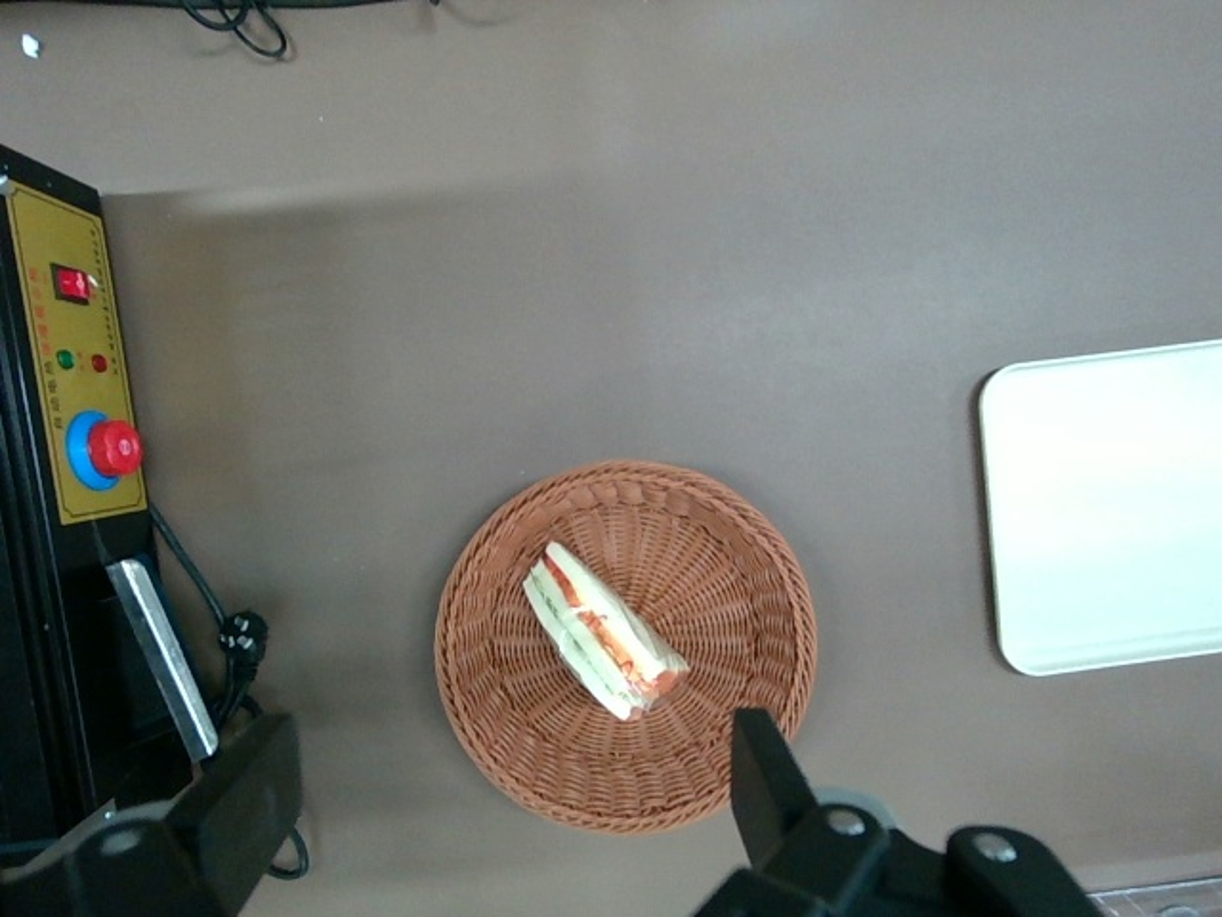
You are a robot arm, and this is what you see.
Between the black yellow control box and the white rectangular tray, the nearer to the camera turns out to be the black yellow control box.
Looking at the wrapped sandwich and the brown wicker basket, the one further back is the brown wicker basket.
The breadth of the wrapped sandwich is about six centimetres.
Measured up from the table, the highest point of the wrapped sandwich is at thirteen centimetres.
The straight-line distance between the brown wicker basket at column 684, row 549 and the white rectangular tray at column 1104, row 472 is thirty-six centimetres.
